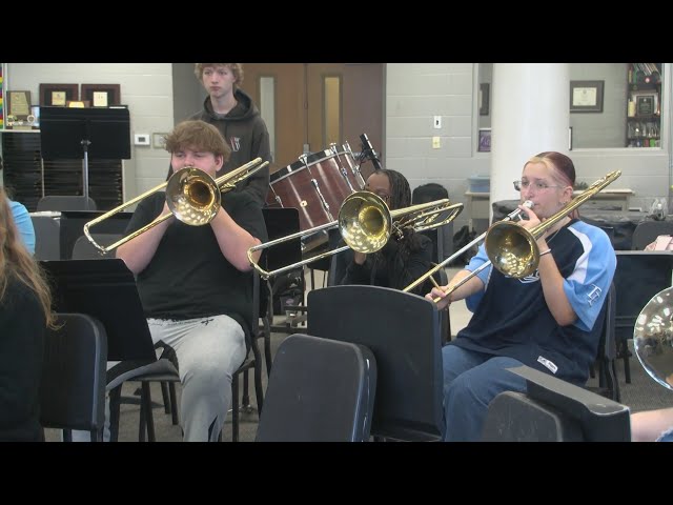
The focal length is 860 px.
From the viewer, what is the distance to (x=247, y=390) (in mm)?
3922

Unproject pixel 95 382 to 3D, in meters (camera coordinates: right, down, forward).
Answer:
(-0.65, 0.35, 2.31)

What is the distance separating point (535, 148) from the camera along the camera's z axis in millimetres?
6000

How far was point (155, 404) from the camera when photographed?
13.4 ft

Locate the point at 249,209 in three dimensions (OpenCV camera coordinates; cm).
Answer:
(-32, -16, 322)

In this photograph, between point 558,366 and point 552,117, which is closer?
point 558,366

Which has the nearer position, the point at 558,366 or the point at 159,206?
the point at 558,366

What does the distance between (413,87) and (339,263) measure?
5.63 meters

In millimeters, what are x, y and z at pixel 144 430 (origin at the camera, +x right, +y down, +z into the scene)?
(-724, 673, 3248)

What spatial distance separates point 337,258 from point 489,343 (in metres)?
0.81

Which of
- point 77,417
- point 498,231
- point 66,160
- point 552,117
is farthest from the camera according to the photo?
point 66,160

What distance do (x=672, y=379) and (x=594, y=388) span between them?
1294mm

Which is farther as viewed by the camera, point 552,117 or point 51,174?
point 51,174

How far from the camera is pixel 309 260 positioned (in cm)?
320

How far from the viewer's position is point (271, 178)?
4.55m

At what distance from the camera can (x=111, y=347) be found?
101 inches

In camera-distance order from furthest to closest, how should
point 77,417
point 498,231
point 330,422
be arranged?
1. point 498,231
2. point 77,417
3. point 330,422

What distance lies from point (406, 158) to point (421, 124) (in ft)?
1.21

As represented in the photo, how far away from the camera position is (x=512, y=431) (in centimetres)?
119

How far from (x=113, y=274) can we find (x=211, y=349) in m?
0.54

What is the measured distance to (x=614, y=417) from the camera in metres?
0.93

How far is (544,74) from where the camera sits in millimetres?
5898

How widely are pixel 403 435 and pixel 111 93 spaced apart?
726cm
